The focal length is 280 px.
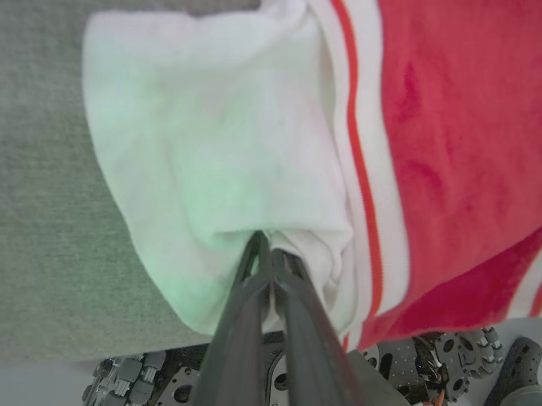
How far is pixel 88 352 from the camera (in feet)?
0.38

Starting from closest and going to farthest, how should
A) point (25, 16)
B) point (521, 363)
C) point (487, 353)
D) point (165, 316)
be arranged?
point (25, 16), point (165, 316), point (487, 353), point (521, 363)

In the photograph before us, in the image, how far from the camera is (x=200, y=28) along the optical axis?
0.260 ft

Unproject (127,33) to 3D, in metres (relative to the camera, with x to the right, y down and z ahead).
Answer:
(-0.040, -0.047, 0.074)

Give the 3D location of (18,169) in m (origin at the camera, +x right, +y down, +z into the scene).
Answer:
(-0.073, -0.010, 0.079)

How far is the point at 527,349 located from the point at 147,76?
3.595ft

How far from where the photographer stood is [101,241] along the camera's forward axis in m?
0.09

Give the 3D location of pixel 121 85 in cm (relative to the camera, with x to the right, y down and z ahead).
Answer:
(-4.3, -3.4, 7.8)

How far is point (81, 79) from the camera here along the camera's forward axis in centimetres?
7.6

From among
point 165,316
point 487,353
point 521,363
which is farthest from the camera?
point 521,363

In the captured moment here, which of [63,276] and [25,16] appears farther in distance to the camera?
[63,276]

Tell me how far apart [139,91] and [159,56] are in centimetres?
1.2

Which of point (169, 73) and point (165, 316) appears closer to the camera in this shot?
point (169, 73)

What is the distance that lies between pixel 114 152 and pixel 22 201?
31 millimetres

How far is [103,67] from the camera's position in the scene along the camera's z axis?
76 millimetres

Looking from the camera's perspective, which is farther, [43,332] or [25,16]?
[43,332]

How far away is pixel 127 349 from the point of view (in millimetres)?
120

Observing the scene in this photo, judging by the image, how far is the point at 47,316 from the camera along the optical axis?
10.2cm

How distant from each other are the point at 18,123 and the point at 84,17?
1.37 inches

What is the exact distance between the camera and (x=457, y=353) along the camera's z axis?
45.4cm

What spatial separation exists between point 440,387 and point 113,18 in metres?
0.66

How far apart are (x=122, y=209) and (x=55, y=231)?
23 mm

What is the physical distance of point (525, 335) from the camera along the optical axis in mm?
785
